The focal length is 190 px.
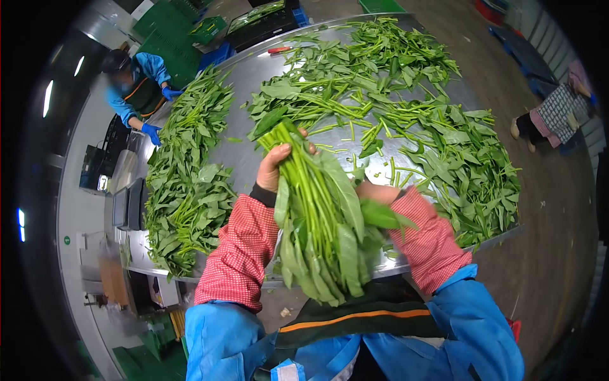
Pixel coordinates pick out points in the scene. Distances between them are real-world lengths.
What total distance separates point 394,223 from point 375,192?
0.245ft

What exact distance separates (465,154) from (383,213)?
0.366 metres

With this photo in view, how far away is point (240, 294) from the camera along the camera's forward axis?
257 millimetres

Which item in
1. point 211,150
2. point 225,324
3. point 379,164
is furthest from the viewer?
point 211,150

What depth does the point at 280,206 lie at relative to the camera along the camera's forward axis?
0.893 ft

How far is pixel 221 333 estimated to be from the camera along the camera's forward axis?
7.23 inches

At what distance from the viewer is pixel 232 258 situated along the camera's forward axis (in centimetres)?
27.8

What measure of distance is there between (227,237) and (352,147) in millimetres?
424

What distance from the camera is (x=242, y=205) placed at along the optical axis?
306 mm

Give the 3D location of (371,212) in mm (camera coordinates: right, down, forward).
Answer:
(82, 23, 287)

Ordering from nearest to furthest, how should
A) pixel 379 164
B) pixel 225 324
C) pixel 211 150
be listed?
pixel 225 324
pixel 379 164
pixel 211 150

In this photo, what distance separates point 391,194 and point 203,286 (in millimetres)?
358

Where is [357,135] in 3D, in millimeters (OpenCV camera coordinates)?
(123, -189, 561)

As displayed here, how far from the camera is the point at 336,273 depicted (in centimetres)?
33.7

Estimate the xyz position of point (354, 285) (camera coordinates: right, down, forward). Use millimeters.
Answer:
(69, 159, 325)

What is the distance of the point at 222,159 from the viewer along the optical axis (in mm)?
699

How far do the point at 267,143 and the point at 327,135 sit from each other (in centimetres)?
33.3

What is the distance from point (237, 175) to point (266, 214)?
0.430m

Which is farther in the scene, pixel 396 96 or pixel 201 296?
pixel 396 96

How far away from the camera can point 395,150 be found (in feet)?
1.722

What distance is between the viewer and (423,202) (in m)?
0.306

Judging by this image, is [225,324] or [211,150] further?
[211,150]
